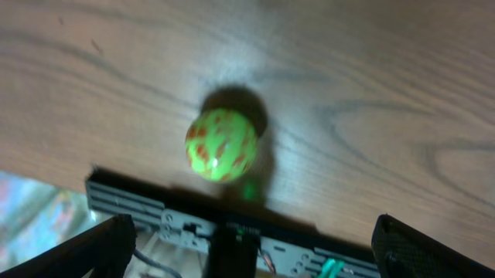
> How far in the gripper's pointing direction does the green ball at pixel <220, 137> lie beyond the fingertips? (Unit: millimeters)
around 112 millimeters
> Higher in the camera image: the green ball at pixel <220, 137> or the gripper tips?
the green ball at pixel <220, 137>
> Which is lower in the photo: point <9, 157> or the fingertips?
the fingertips
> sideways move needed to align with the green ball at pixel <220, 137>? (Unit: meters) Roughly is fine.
left by 0.02 meters
